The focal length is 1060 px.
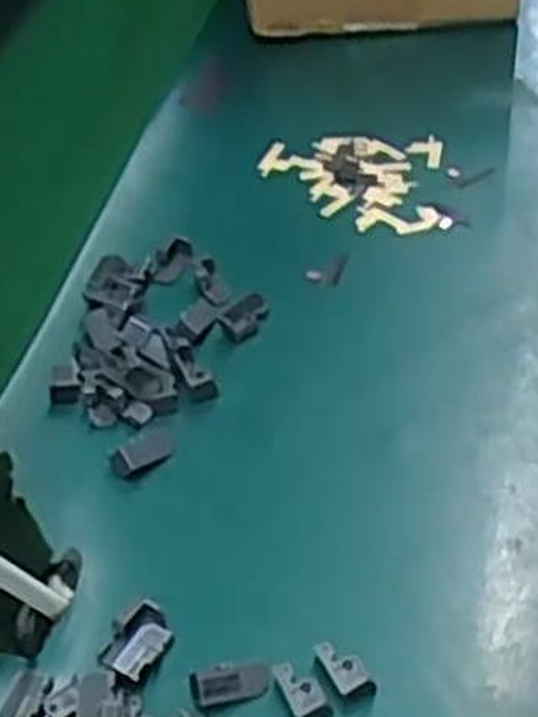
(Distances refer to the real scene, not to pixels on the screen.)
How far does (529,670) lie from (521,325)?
0.156m

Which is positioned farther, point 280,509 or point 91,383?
point 91,383

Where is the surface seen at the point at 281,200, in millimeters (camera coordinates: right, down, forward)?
(7, -71, 506)

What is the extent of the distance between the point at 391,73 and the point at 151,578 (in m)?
0.349

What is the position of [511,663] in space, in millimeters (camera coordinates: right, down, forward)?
(72, 91, 301)

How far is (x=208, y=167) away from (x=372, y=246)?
100 mm

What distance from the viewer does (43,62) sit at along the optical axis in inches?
38.08

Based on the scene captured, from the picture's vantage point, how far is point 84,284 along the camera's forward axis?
17.83 inches

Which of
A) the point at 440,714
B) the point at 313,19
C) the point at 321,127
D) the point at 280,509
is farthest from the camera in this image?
the point at 313,19

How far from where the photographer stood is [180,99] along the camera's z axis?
58.3 cm

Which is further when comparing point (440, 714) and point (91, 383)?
point (91, 383)

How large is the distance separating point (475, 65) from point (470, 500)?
0.313m

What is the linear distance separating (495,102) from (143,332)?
0.242 m

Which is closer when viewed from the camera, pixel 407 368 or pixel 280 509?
pixel 280 509

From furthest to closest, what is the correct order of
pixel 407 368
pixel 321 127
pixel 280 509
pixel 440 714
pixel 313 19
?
pixel 313 19
pixel 321 127
pixel 407 368
pixel 280 509
pixel 440 714

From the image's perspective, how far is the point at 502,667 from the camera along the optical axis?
0.301m

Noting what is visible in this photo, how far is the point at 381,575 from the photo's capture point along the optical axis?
1.077 feet

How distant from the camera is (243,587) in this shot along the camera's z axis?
33.4 cm

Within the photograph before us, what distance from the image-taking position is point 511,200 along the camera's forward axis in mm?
476

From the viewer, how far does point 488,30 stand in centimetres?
59.6

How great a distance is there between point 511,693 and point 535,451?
3.90 inches

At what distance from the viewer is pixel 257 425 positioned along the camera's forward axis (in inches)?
15.51

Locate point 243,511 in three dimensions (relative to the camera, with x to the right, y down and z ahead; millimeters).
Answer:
(-9, 53, 361)
